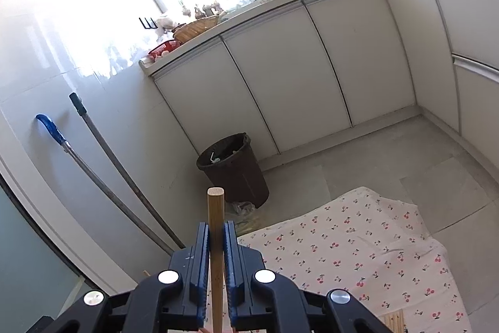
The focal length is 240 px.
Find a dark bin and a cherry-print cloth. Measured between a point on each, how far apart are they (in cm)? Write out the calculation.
Dark bin: at (237, 172), depth ≈ 99.2 cm
Cherry-print cloth: at (368, 245), depth ≈ 36.6 cm
Offset in the image plane ≈ 23.3 cm
Depth offset = 99.2 - 36.6 = 62.6 cm
Straight-line distance = sqrt(offset in the image plane^2 + depth offset^2) = sqrt(23.3^2 + 62.6^2) = 66.8 cm
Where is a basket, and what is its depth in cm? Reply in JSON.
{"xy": [190, 31], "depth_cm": 105.9}
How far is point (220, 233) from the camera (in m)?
0.114
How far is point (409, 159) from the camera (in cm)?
78.0
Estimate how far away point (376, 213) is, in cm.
40.5
